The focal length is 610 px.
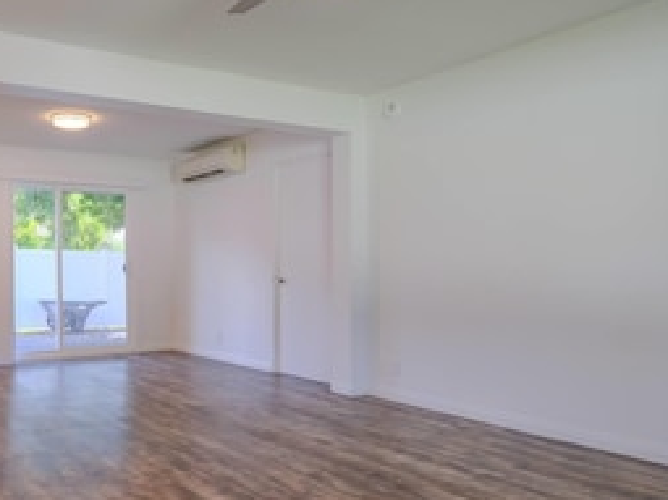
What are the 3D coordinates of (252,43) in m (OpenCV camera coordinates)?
(-0.55, -1.27, 3.82)

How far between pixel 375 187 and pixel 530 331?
167 centimetres

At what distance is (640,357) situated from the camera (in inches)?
155

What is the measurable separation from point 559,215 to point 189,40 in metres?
2.54

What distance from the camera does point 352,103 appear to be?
17.3ft

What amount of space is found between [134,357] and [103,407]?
2528mm

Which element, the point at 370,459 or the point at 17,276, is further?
the point at 17,276

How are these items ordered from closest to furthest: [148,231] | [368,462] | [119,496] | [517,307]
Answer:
[119,496] → [368,462] → [517,307] → [148,231]

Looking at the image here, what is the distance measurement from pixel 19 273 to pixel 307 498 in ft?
16.1

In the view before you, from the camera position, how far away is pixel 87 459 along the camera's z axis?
10.6ft

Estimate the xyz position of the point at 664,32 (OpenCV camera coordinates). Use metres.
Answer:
(1.67, -1.15, 3.88)

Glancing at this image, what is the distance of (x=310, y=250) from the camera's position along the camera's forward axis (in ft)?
19.6

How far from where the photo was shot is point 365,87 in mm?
5081

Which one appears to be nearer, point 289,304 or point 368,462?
point 368,462

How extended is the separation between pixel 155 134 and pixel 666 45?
13.9 ft

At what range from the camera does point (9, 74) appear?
327cm

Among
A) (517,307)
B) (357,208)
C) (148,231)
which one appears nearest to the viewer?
(517,307)

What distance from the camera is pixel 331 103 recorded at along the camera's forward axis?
512 centimetres

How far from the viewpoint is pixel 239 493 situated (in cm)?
292

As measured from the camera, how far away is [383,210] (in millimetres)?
5247

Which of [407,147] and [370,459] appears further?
[407,147]

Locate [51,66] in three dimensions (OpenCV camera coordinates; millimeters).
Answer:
(-1725, -1107, 3450)

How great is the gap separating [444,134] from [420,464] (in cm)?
243
